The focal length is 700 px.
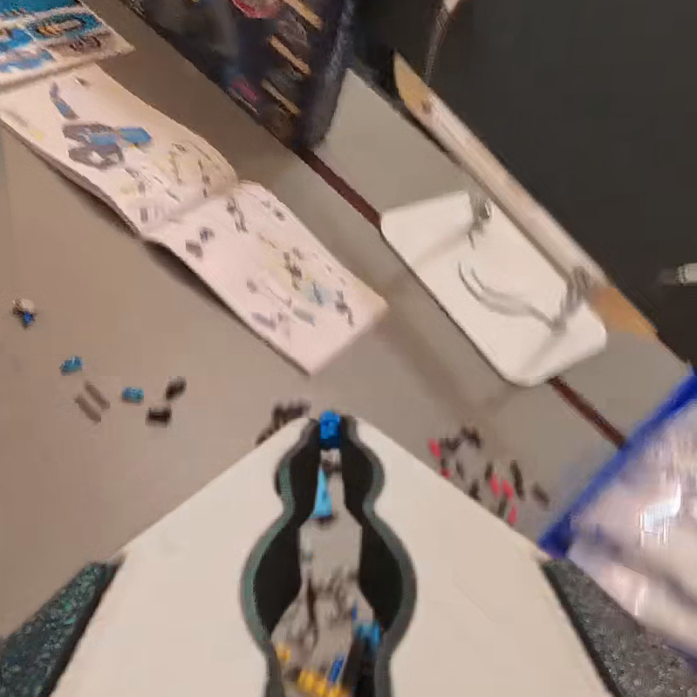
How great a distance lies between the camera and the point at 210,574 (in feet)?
0.288

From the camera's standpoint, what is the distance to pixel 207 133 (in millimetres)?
730

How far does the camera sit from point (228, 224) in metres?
0.635

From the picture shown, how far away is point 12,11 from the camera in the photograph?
74.2 cm

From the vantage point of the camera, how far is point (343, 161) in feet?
2.560

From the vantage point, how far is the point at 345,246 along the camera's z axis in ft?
2.279
